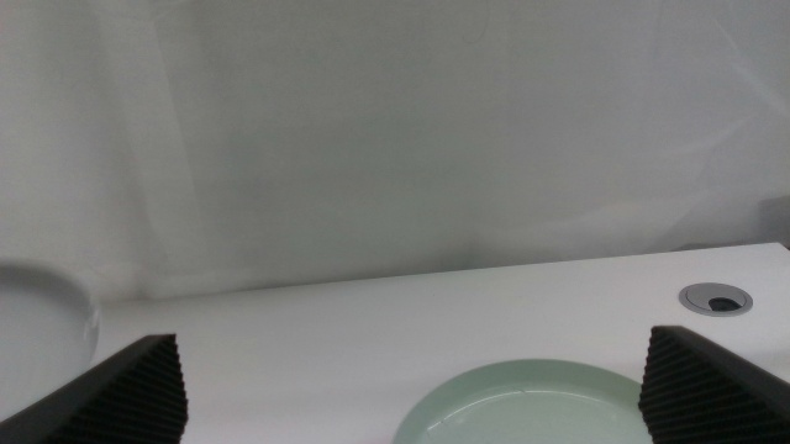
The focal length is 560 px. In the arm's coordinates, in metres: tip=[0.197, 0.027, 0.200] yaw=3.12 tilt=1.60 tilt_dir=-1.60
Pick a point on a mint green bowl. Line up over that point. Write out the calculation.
Mint green bowl: at (536, 401)
Going straight down, the gripper lands: below the image
Gap right in the image ≈ 0.070 m
Gap up in the image ≈ 0.239 m
Image right, in the arm's axes = (cos(yaw), sin(yaw)) = (cos(3.12), sin(3.12)) = (-1.000, 0.022)
Image up, in the arm's axes = (-sin(yaw), cos(yaw)) = (-0.022, -1.000)
Move = gap right * image right + gap up * image up = 0.070 * (-1.000, 0.022) + 0.239 * (-0.022, -1.000) = (-0.075, -0.237) m
New position = tip + move = (0.197, 0.027) + (-0.075, -0.237) = (0.122, -0.210) m
Length of the move = sqrt((-0.075)^2 + (-0.237)^2) = 0.249 m
Lined up to begin with (within 0.02 m)? 0.249 >= 0.02, so no
